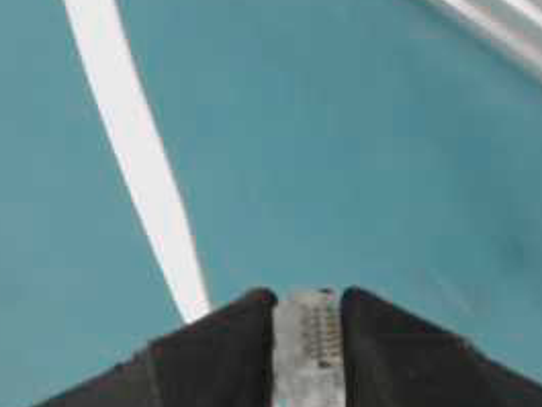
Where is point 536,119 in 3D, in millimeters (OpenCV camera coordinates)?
(52, -16, 261)

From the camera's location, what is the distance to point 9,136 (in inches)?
10.35

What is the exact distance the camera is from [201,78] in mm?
264

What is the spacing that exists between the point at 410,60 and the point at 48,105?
0.072 m

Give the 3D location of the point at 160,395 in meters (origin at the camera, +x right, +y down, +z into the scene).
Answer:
(-0.009, 0.015, 0.105)

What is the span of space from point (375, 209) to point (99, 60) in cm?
6.2

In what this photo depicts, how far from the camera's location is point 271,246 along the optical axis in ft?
0.850

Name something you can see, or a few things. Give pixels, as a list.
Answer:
- small whitish connector plug (309, 363)

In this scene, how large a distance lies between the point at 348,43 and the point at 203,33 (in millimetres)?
29

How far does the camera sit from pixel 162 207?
0.261 m

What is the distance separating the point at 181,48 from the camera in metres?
0.265

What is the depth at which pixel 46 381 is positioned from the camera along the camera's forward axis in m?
0.256

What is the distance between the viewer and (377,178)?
10.26 inches

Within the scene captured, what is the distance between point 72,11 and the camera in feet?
0.874

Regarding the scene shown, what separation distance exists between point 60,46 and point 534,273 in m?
0.103
